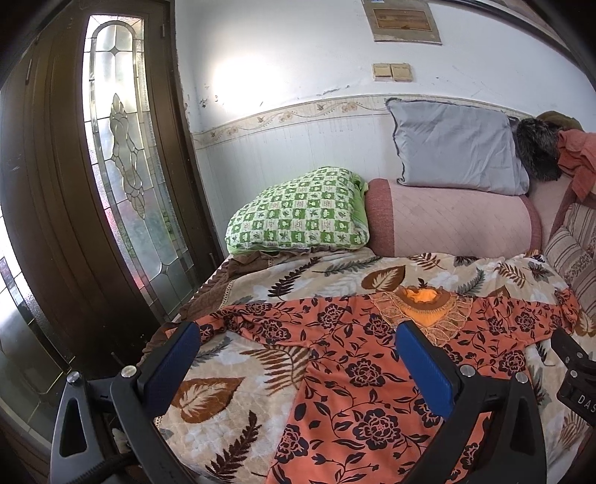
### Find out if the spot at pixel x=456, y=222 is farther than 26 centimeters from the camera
yes

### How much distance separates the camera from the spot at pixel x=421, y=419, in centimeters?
roughly 25.6 centimeters

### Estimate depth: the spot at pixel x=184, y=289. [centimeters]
roughly 106.3 centimeters

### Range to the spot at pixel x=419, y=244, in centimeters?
roughly 71.6 centimeters

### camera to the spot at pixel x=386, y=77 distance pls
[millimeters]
roughly 704 millimeters

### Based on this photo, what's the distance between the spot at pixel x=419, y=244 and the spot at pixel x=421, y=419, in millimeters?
roughly 595 millimeters

